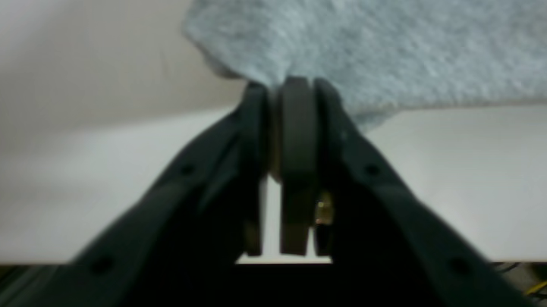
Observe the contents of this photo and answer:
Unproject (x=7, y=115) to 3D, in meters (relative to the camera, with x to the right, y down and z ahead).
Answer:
(-0.147, -0.021, 0.231)

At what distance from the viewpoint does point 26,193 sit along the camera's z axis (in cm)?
24.6

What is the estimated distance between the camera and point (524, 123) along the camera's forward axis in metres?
0.182

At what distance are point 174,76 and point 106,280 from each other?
0.158 metres

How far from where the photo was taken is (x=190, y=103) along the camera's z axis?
0.688 ft

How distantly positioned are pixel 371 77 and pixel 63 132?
0.555 feet

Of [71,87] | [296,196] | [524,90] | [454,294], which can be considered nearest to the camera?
[454,294]

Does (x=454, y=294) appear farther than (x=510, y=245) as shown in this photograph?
No

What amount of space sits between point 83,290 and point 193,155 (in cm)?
3.8

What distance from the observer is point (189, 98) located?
20.9 cm

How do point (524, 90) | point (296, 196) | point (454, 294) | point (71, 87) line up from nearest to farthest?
point (454, 294)
point (296, 196)
point (524, 90)
point (71, 87)

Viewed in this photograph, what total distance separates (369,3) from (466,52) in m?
0.044

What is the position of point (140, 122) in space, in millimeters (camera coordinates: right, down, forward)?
(-70, -17, 219)

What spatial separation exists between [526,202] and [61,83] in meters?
0.242

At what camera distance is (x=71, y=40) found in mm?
211

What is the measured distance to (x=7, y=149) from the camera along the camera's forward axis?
239 millimetres

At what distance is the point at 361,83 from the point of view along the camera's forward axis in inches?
6.30

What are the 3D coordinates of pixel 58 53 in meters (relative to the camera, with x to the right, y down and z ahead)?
(-0.111, -0.052, 0.214)

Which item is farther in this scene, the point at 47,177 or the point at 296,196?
the point at 47,177

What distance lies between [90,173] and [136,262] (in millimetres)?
188

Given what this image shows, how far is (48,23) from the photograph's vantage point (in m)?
0.210

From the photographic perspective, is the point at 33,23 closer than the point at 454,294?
No

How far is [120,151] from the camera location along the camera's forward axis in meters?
0.226
